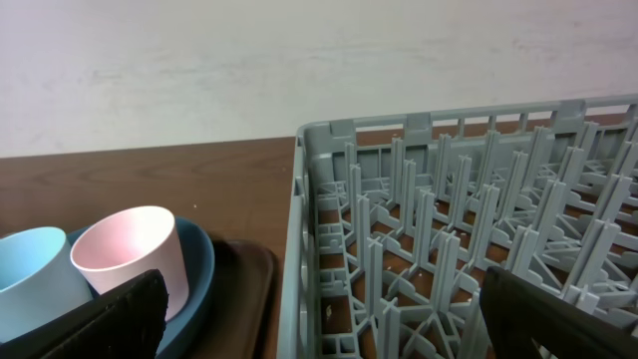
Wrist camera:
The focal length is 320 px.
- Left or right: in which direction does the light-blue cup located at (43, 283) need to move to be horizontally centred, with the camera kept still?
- right
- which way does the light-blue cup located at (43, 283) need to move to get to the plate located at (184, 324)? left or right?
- right
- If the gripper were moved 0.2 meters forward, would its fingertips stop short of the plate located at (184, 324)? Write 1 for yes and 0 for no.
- 0
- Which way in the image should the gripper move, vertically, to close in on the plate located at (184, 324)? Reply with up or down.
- down
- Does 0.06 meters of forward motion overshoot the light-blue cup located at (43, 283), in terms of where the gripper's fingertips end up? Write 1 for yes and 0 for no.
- 0
